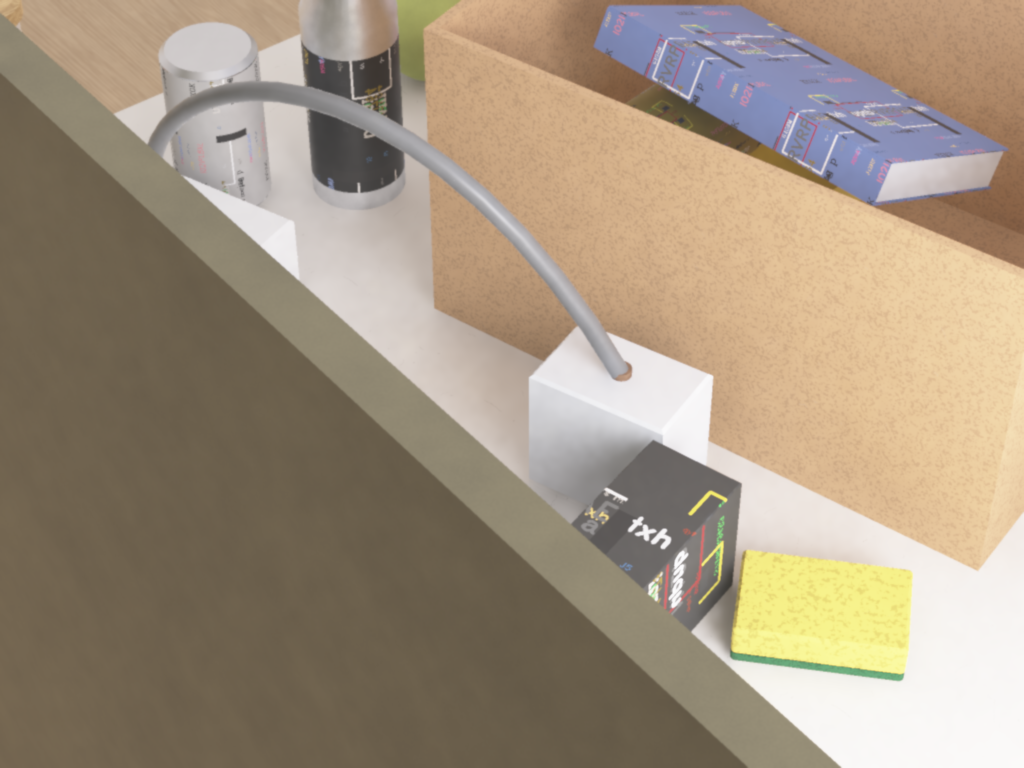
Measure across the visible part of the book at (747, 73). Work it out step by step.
Real size ~ 24.2 cm
Edge pixels: (620, 6), (967, 191)
Size in the image = sqrt((967 - 620)**2 + (191 - 6)**2) = 393 px
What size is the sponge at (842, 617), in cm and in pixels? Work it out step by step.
Real size ~ 9.6 cm
Edge pixels: (736, 604), (909, 626)
Size in the image = sqrt((909 - 736)**2 + (626 - 604)**2) = 174 px
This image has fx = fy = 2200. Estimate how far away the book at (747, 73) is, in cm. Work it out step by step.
Distance from the camera = focal length * real size / size in the image = 2200 * 24.2 / 393 = 135.5 cm
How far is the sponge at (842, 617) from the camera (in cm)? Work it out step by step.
Distance from the camera = focal length * real size / size in the image = 2200 * 9.6 / 174 = 121.4 cm
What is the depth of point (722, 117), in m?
1.314
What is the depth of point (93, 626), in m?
1.086
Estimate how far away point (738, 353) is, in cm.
130.4
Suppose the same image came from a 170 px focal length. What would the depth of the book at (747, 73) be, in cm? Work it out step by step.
Distance from the camera = focal length * real size / size in the image = 170 * 24.2 / 393 = 10.5 cm
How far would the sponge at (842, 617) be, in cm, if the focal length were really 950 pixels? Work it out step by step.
Distance from the camera = focal length * real size / size in the image = 950 * 9.6 / 174 = 52.4 cm
